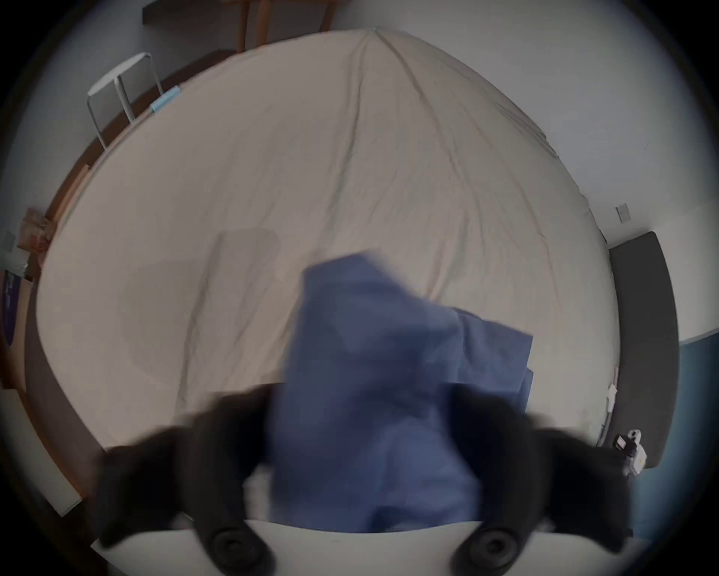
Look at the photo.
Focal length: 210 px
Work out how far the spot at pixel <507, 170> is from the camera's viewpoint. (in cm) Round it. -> 29
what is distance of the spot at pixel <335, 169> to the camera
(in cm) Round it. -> 17
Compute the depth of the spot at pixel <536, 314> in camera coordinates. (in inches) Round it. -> 9
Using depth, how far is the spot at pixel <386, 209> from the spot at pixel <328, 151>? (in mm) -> 78
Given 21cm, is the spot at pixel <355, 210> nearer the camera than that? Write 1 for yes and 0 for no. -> 1
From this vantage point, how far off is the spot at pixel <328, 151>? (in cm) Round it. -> 17
